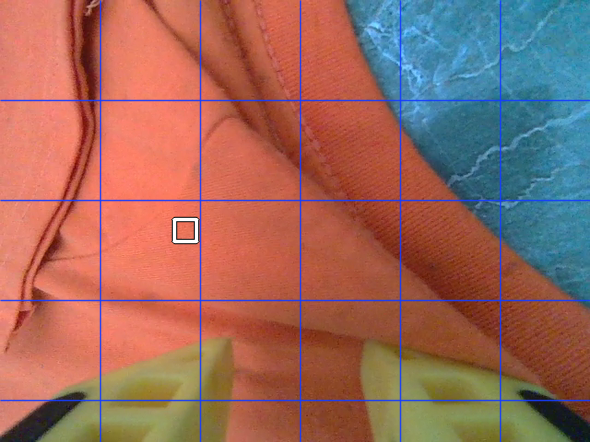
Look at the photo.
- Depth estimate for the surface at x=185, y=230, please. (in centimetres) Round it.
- It's about 10 centimeters away.
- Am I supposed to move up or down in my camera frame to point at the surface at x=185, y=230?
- Needs to go up.
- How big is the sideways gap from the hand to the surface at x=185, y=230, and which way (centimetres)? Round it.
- I'd say 3 centimeters left.
